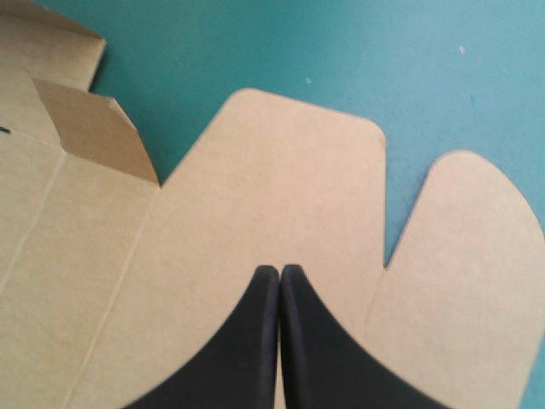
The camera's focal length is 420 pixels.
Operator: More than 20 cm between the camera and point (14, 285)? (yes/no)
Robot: Yes
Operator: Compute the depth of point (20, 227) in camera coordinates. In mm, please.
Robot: 358 mm, roughly.
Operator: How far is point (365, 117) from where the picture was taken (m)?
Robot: 0.314 m, roughly.
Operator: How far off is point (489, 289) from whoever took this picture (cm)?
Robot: It's 27.5 cm away.
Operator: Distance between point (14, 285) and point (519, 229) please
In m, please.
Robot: Just about 0.384 m.
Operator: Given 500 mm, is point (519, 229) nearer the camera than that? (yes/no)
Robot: Yes
